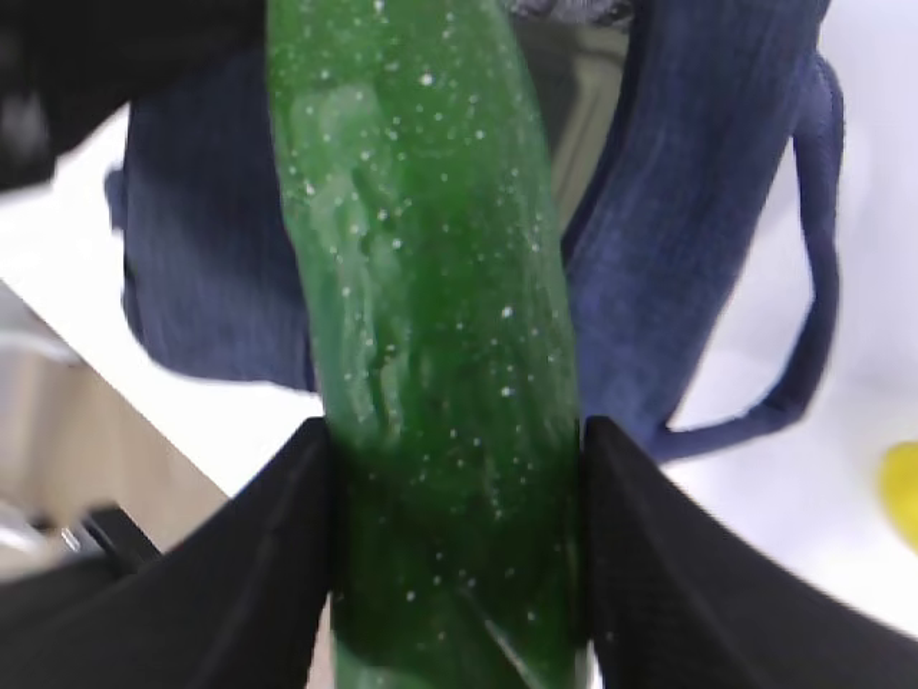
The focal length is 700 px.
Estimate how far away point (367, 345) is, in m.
0.099
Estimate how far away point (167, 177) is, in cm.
18.1
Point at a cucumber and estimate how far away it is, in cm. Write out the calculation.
Pixel: (412, 157)
Edge pixels: (314, 357), (571, 327)
Span in pixels = √((571 - 314)² + (357 - 327)²) = 259 px
Actual span ≈ 3.9 cm
Depth = focal length × actual span / span in pixels = 700 × 3.9 / 259 = 10.5 cm
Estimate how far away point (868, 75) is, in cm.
31.0
